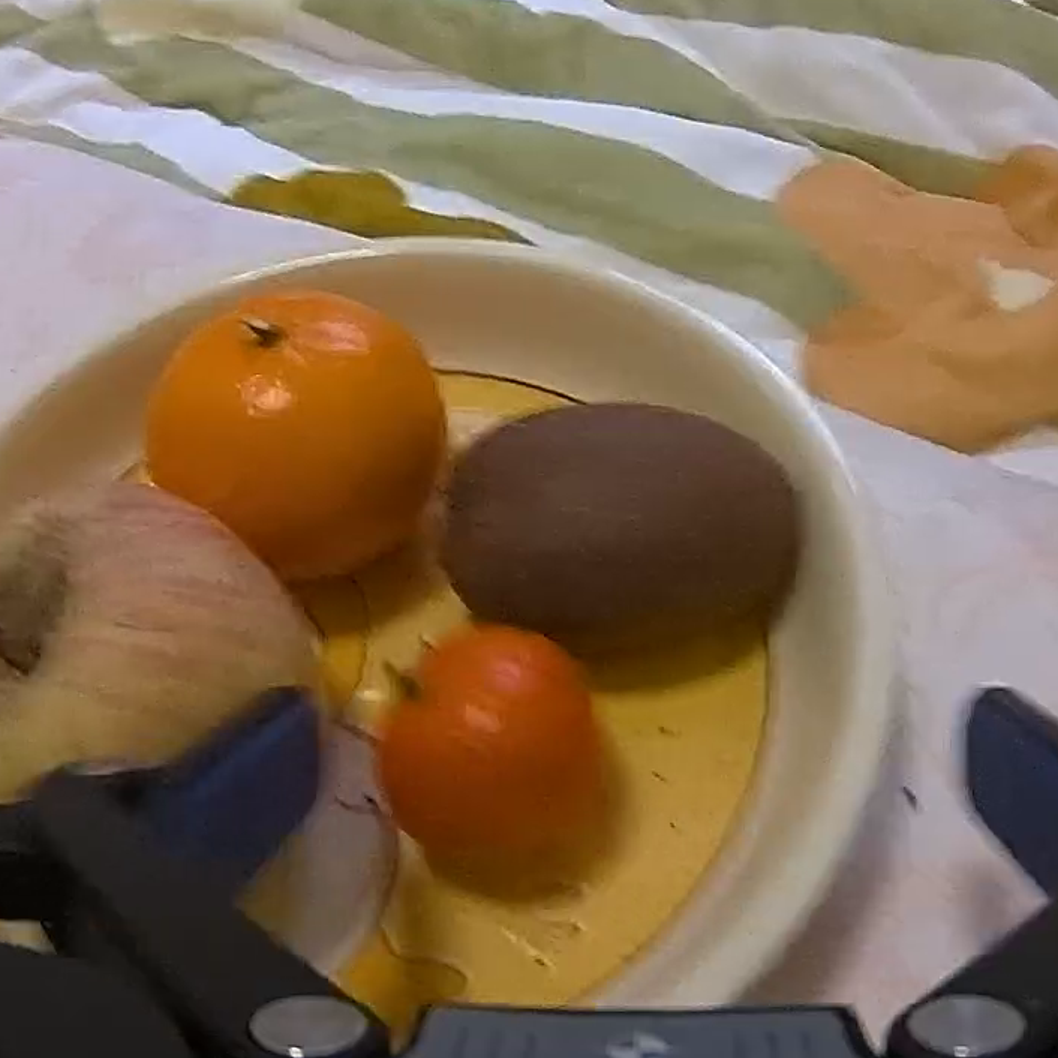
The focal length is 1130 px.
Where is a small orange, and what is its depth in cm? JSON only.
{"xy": [295, 418], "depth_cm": 19.9}
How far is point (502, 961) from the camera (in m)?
0.170
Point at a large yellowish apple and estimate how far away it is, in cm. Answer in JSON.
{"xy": [111, 628], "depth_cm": 14.4}
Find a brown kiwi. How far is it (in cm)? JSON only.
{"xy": [603, 526], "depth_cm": 19.5}
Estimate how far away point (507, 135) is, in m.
0.663
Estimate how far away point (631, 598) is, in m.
0.194
